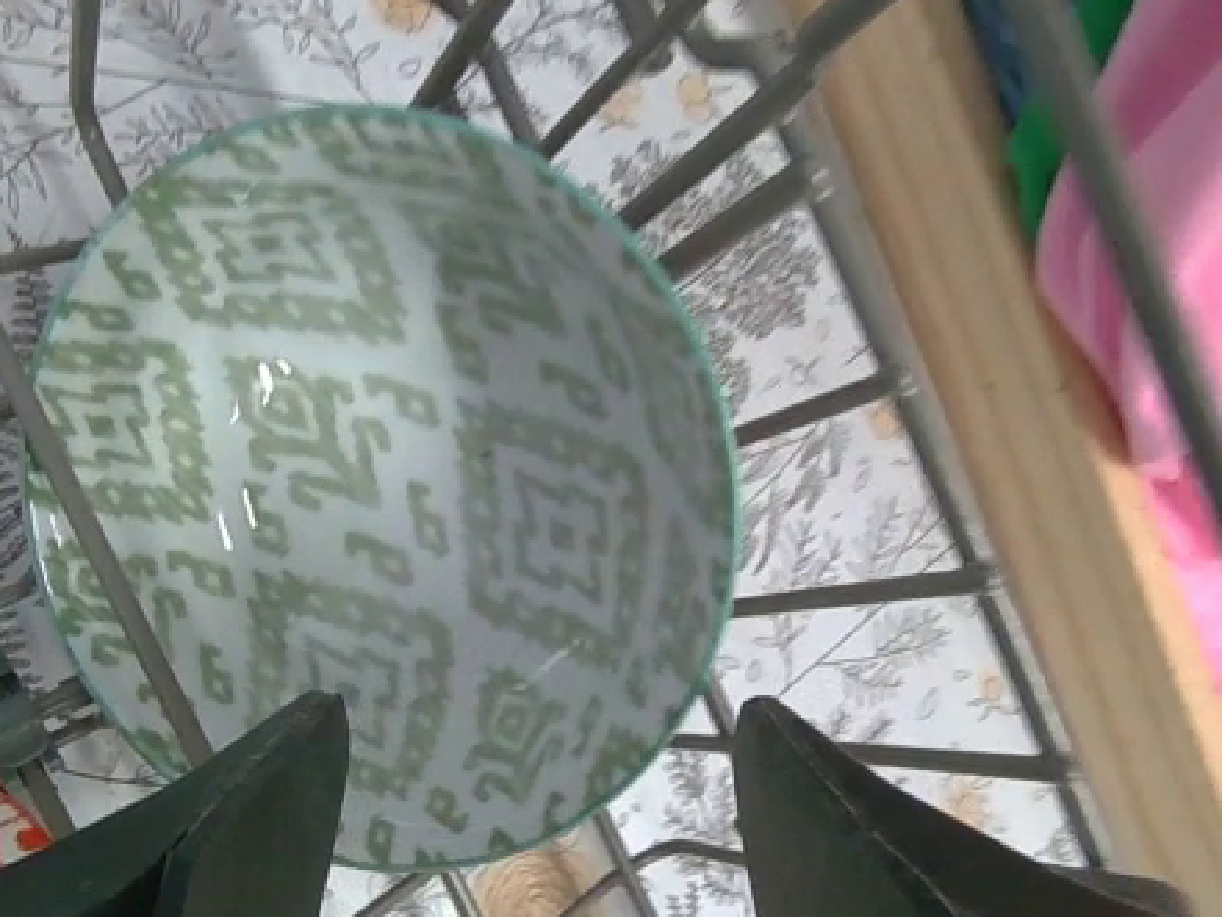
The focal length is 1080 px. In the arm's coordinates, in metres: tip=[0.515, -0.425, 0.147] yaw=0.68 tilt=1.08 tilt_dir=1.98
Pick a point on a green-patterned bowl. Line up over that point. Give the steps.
Green-patterned bowl: at (381, 397)
Going straight down, the gripper lands at: (431, 716)
Error right in the picture: about -0.013 m
Error up in the picture: about 0.053 m
Picture right, in the arm's axes = (cos(yaw), sin(yaw)) = (cos(0.68), sin(0.68)) = (0.778, 0.629)
Picture up, in the arm's axes = (-sin(yaw), cos(yaw)) = (-0.629, 0.778)
Move = error right * picture right + error up * picture up = -0.013 * (0.778, 0.629) + 0.053 * (-0.629, 0.778) = (-0.043, 0.033) m
Goal = tip + move = (0.515, -0.425) + (-0.043, 0.033) = (0.472, -0.392) m
Distance to move = sqrt((-0.043)^2 + 0.033^2) = 0.054 m
Lined up already (within 0.02 m)? 0.054 >= 0.02, so no
